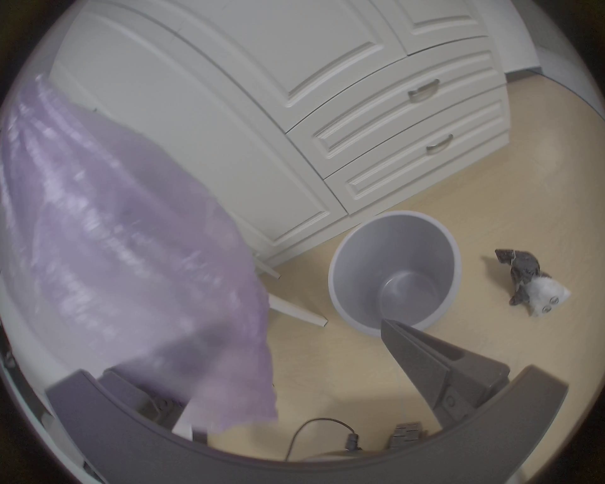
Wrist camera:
The depth of the point at (309, 194) is 54.6 centimetres.
Of the point at (268, 234) and the point at (265, 141), the one in front from the camera's view is the point at (265, 141).
Comparing the point at (310, 143) and the point at (301, 343), the smaller distance from the camera belongs to the point at (310, 143).
In camera coordinates, the point at (397, 164) has a depth of 44.9 centimetres.
The distance between the lens and the point at (325, 146) is 42.2 centimetres.
